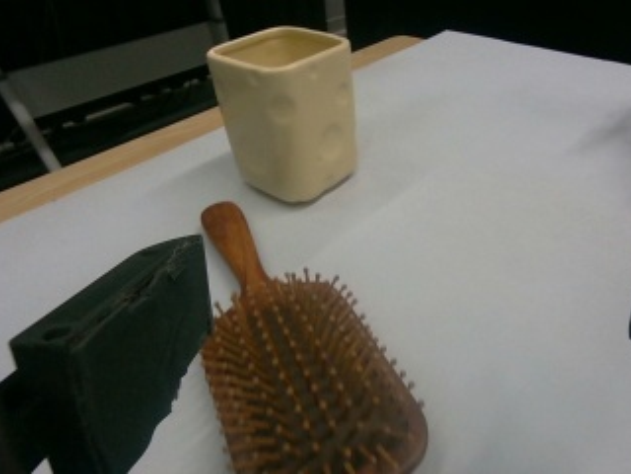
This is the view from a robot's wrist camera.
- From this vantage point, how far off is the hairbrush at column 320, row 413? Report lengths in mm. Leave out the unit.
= 175
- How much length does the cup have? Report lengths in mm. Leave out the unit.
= 139
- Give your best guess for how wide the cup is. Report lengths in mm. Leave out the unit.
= 98
